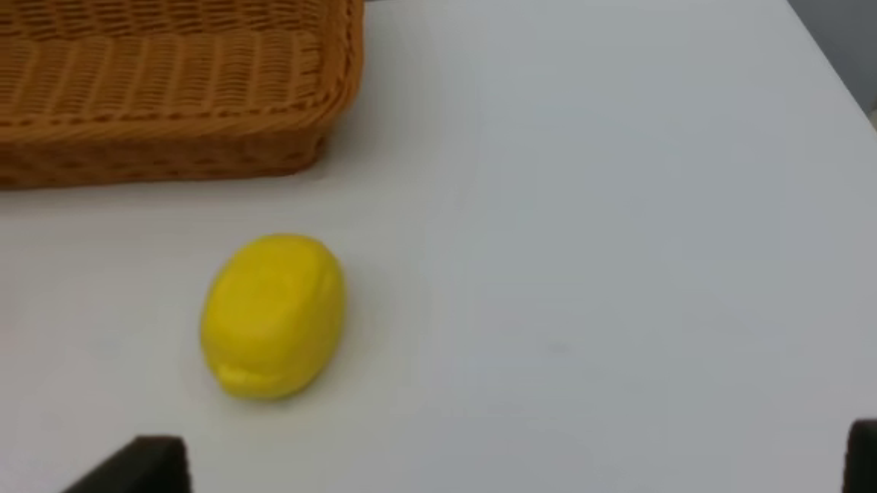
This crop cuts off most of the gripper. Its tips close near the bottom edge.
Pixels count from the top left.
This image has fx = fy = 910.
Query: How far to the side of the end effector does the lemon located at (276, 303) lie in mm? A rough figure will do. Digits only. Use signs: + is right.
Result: -96
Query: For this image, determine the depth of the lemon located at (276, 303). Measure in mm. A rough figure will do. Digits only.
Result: 409
